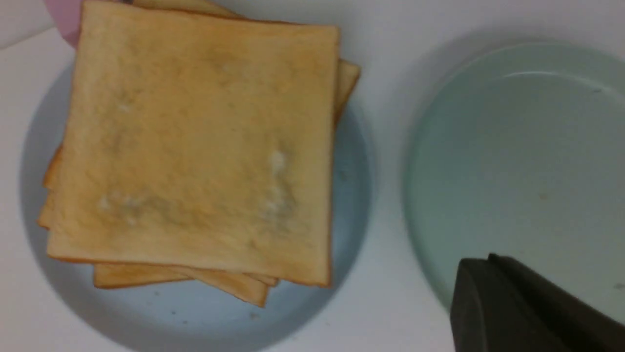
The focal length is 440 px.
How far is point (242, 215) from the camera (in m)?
0.21
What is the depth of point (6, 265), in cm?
25.1
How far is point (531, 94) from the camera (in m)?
0.28
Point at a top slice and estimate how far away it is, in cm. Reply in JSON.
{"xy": [195, 146], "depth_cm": 21.4}
